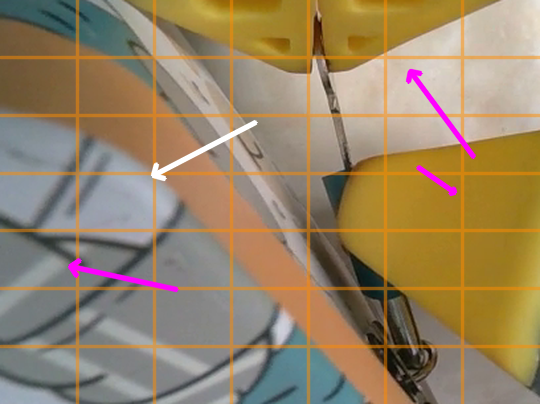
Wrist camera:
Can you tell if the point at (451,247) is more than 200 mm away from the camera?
no

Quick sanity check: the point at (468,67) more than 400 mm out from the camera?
no

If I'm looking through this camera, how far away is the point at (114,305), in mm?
approx. 43 mm

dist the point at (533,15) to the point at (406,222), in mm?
approx. 103 mm

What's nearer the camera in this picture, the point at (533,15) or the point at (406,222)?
the point at (406,222)

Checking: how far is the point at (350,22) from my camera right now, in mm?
approx. 74 mm

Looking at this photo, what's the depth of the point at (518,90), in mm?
approx. 155 mm

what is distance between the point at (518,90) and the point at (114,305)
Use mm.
approx. 150 mm

